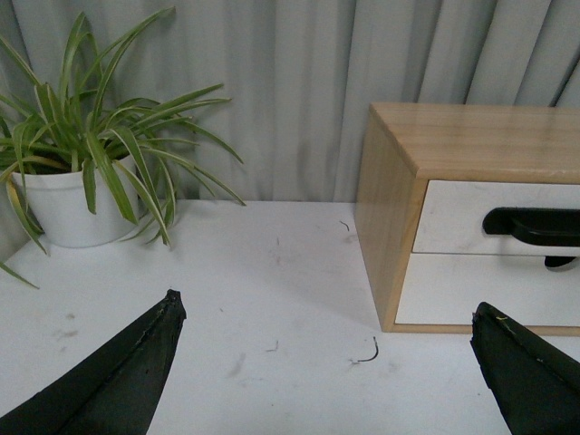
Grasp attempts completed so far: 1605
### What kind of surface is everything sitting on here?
Everything sits on a white surface with a few dark marks and scuffs.

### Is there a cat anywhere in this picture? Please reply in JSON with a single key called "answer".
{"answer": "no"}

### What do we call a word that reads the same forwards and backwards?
A word that reads the same both ways is called a palindrome.

### Is the leafy plant at (101, 146) less than 200 millimetres out from the lens?
No

### The surface at (96, 150) or the surface at (510, 73): which one is farther away from the camera? Answer in a sentence.
Of the two, the surface at (96, 150) and the surface at (510, 73), the farther is the surface at (510, 73).

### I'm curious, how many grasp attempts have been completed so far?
1605 grasp attempts

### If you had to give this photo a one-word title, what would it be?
Houseplant

